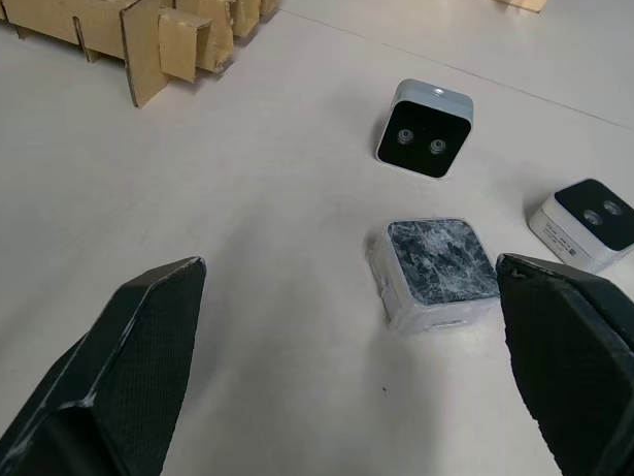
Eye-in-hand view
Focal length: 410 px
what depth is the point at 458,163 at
Close to 23.5 cm.
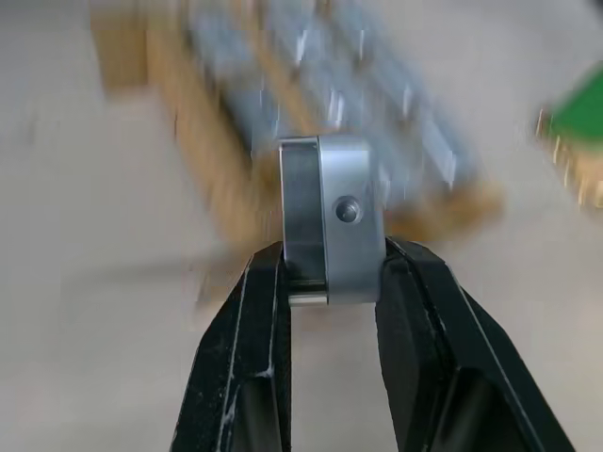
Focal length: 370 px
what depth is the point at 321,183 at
Close to 8.7 cm.
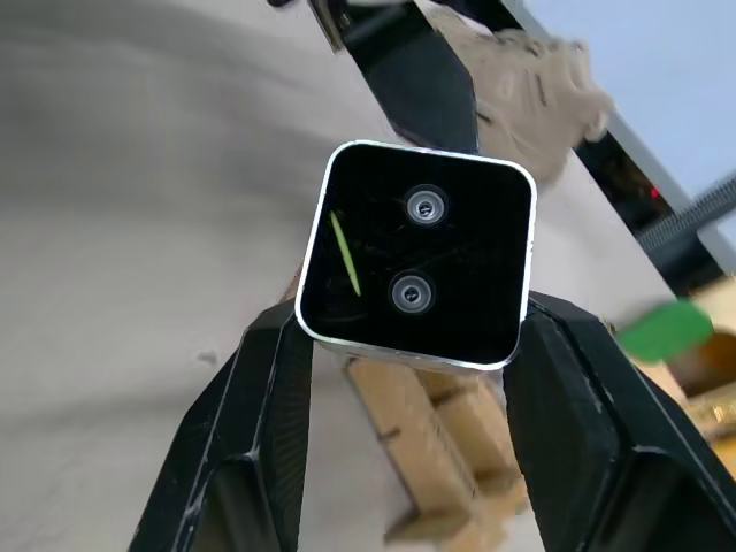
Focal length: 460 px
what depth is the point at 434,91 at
Close to 14.6 cm.
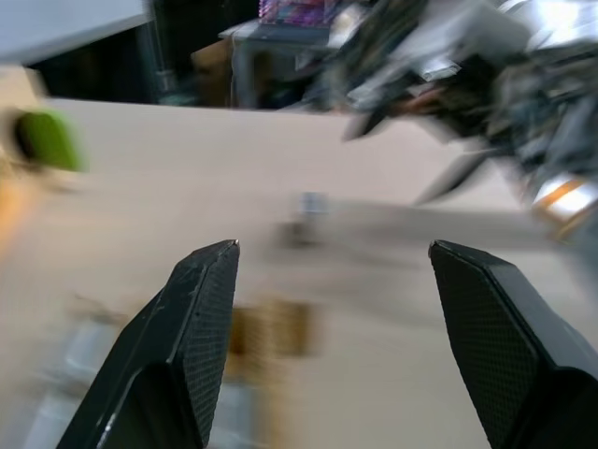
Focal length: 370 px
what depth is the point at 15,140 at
Close to 39.7 cm.
